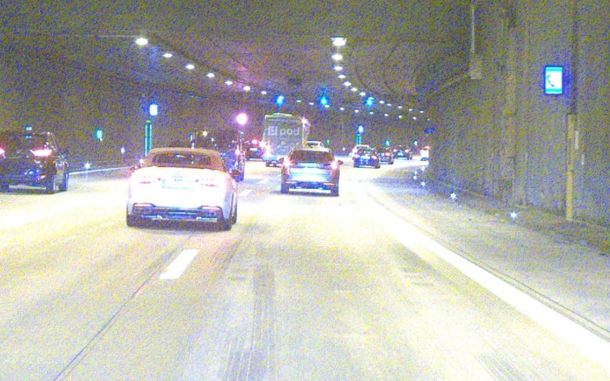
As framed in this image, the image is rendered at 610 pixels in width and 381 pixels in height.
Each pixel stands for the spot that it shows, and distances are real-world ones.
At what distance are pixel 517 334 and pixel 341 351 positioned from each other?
6.92 feet

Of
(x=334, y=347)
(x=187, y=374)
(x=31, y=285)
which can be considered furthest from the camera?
(x=31, y=285)

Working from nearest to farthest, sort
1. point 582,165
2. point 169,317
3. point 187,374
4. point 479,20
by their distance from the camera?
point 187,374, point 169,317, point 582,165, point 479,20

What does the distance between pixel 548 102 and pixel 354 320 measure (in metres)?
33.7

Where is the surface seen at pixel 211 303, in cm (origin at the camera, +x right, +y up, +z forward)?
(-87, -105, 1871)

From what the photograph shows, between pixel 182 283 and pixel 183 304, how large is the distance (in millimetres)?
2560

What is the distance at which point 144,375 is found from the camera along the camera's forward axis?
13.0 m

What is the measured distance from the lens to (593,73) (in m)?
41.9

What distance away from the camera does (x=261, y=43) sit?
74611mm

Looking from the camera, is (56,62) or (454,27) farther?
(56,62)

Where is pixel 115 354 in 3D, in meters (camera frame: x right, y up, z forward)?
(-1.34, -1.15, 14.25)

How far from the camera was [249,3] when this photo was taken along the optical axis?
215 ft

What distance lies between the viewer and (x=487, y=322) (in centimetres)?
1738

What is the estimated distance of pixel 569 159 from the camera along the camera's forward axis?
4592cm

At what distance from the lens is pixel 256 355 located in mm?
14302

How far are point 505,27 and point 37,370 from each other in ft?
163

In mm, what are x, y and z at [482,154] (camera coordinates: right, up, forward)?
(6219, 1262, 70405)

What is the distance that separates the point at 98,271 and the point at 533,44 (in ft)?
106

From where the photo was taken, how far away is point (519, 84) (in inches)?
2267

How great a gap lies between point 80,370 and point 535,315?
6331 millimetres

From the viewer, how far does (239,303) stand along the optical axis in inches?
740

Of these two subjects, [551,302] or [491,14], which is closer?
[551,302]

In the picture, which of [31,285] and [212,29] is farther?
[212,29]
